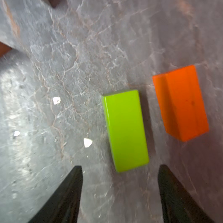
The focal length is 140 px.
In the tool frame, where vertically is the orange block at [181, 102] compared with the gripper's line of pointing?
1.0 inches up

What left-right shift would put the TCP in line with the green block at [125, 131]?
0.2 inches to the right

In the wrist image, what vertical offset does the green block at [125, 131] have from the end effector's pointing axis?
0.4 inches up

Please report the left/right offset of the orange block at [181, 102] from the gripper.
2.1 inches to the right

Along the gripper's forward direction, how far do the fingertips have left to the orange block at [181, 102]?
1.8 inches

